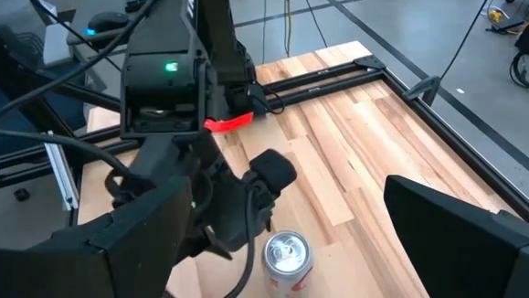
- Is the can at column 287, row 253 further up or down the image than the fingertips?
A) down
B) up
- A
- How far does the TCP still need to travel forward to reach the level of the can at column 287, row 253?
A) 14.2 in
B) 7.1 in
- B
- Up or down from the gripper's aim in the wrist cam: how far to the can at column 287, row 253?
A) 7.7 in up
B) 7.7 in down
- B
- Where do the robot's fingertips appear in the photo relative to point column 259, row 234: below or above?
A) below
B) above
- B
